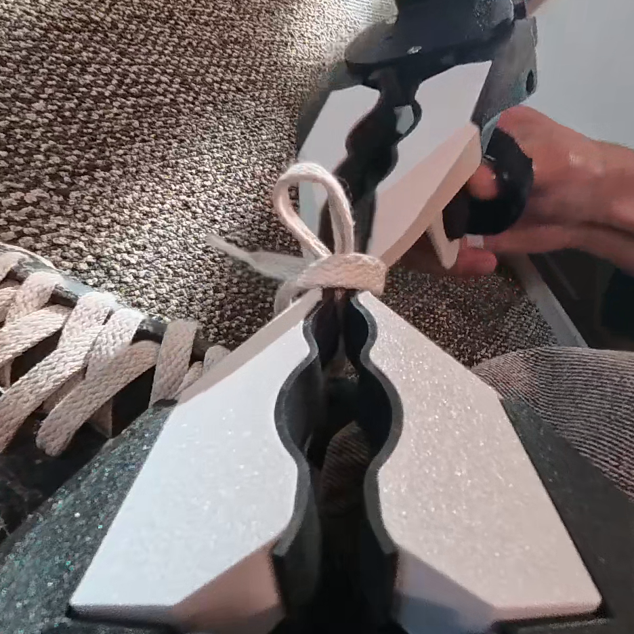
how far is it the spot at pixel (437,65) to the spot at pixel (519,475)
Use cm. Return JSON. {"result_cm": 18.9}
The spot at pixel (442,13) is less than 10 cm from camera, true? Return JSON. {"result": false}
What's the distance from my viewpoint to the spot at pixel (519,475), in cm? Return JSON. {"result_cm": 7.8}
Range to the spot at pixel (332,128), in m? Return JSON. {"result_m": 0.213}
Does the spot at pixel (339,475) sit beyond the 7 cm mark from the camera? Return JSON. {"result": true}
